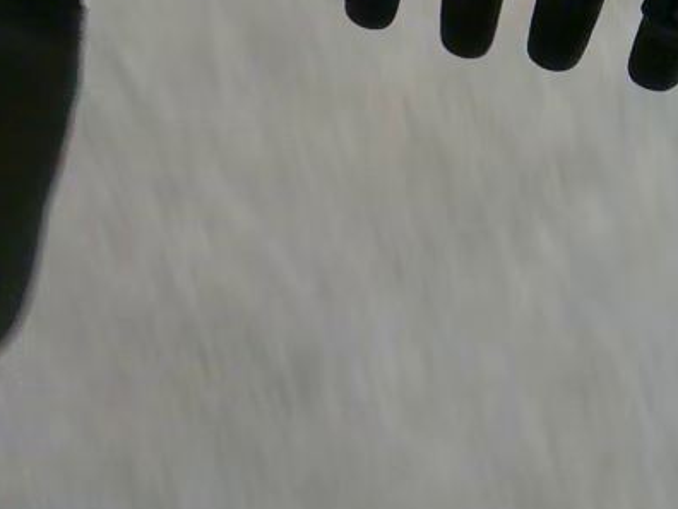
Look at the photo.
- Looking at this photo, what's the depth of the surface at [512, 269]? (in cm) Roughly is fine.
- I'd say 60 cm.
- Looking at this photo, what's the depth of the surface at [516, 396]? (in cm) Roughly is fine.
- I'd say 62 cm.
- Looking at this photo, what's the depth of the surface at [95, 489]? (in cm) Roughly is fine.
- I'd say 56 cm.
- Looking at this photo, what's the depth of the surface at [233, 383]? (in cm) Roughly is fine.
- I'd say 57 cm.
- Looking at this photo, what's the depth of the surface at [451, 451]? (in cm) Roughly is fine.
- I'd say 62 cm.
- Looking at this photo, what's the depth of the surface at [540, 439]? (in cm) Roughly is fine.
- I'd say 64 cm.
